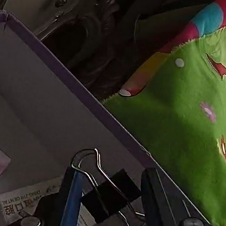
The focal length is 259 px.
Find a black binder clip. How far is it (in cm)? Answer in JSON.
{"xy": [110, 196], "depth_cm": 11.4}
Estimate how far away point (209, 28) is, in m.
0.294
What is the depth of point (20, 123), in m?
0.283
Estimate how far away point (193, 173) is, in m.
0.213
